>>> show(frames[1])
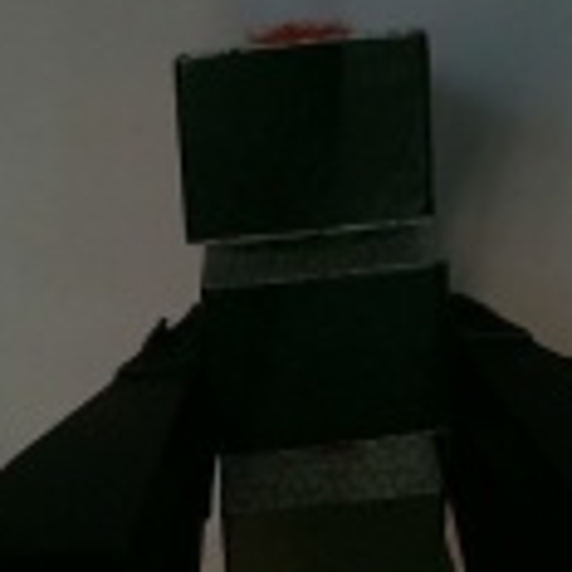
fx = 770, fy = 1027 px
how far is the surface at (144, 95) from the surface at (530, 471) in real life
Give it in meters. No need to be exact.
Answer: 0.13 meters
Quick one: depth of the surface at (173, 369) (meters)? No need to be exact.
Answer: 0.11 meters
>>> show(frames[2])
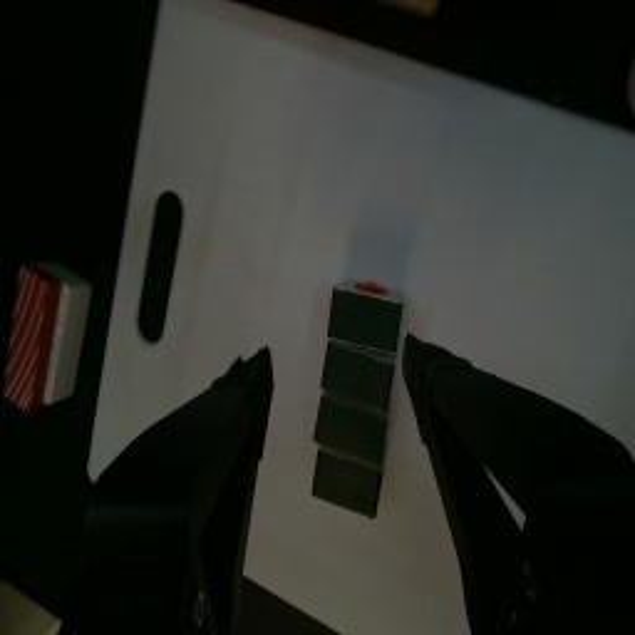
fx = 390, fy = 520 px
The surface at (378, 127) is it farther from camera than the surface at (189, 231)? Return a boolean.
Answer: false
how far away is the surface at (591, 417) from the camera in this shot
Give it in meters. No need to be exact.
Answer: 0.24 meters
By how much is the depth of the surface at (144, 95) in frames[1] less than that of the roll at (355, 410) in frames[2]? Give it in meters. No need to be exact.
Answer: 0.08 meters
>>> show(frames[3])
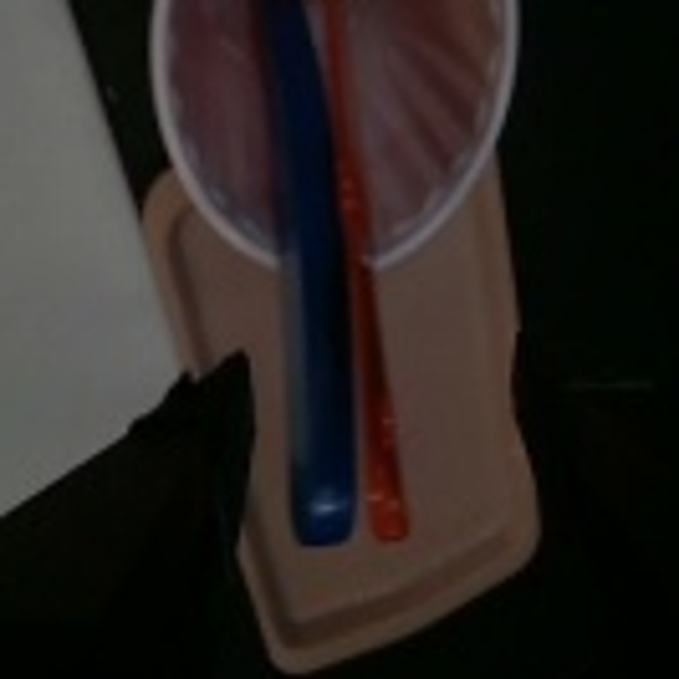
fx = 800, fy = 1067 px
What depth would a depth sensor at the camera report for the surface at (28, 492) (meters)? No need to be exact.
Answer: 0.37 meters
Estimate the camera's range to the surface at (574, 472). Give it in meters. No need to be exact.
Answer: 0.12 meters
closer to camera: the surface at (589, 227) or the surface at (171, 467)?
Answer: the surface at (171, 467)
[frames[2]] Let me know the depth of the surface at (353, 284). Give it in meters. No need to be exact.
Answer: 0.27 meters
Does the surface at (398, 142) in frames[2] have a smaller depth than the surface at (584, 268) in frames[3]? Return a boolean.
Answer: true
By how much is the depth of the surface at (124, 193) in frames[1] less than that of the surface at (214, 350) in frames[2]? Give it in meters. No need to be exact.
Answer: 0.11 meters
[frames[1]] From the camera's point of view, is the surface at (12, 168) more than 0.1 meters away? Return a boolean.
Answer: true
